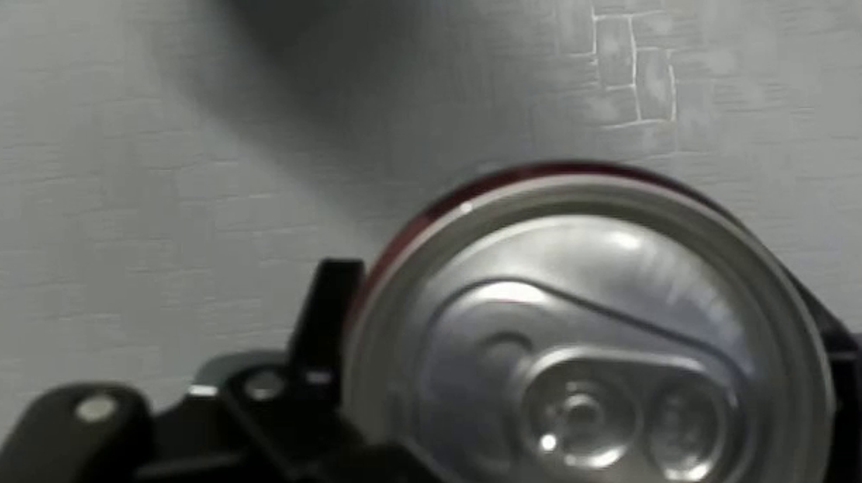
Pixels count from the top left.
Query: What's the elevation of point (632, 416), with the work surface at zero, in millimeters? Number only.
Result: 113
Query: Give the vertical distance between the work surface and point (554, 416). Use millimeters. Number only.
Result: 113
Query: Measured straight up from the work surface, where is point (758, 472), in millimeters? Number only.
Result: 114
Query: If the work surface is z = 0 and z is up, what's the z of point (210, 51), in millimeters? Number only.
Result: 0
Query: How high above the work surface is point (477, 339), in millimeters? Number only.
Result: 110
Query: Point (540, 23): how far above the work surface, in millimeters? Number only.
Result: 0
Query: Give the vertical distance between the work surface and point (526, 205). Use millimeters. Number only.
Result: 107
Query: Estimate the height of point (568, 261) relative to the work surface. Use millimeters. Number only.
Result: 110
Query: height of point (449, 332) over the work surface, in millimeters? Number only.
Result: 109
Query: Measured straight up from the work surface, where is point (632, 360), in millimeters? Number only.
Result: 113
